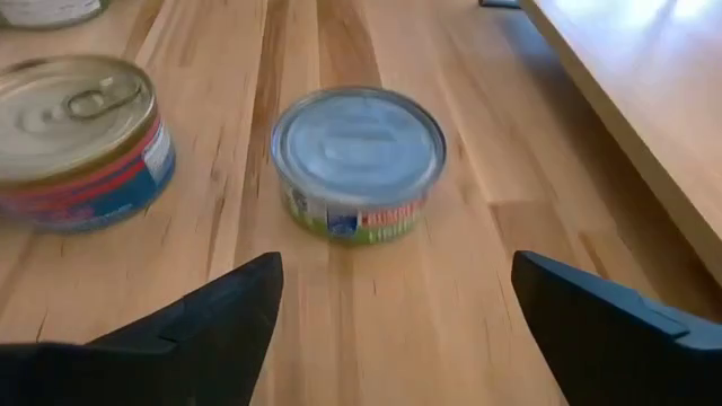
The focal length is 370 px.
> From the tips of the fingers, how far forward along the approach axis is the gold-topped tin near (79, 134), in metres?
0.061 metres forward.
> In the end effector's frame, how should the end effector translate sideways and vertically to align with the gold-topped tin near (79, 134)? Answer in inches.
Move the gripper 5.3 inches left and 1.1 inches up.
